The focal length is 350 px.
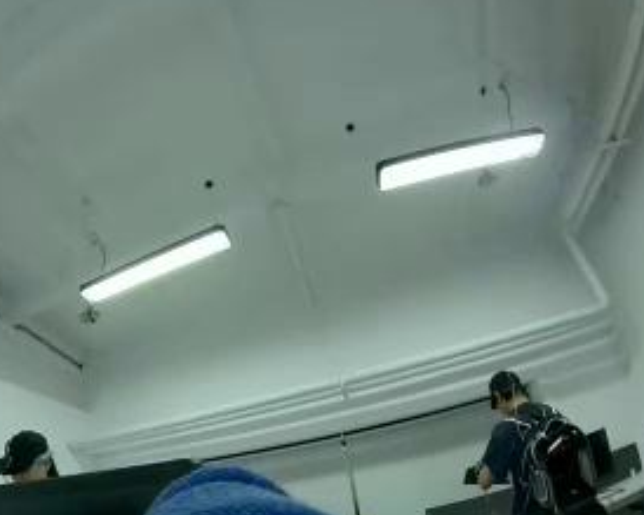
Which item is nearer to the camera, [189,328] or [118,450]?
[118,450]

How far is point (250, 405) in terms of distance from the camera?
8.817 ft

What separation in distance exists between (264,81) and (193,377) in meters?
2.549

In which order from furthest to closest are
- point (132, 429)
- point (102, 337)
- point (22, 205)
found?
point (102, 337) > point (132, 429) > point (22, 205)

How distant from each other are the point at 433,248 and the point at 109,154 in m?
2.824

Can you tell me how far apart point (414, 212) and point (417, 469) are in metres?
2.138

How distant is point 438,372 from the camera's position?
277.0 centimetres

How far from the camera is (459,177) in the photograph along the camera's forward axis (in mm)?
3190

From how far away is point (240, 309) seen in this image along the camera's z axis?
3.508 meters

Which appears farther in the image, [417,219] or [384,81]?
[417,219]

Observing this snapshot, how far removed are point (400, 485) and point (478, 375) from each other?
3.649ft

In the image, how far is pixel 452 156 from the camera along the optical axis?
2.317 m

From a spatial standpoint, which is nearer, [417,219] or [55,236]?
[55,236]

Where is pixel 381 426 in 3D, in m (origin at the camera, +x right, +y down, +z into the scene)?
(0.611, 1.435, 3.095)

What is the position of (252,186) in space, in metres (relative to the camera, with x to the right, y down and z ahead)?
(-0.476, -0.521, 2.693)

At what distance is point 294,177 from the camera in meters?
2.732

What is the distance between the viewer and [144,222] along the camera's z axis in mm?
2650

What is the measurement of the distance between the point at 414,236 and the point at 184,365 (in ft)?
8.151

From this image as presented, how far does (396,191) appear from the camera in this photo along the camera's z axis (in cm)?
315.6

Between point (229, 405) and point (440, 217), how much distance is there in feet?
8.025

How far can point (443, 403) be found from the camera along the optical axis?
3.084 meters

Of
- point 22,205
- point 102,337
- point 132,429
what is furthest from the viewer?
point 102,337

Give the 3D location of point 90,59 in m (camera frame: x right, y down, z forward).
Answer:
(-1.160, -1.237, 1.771)
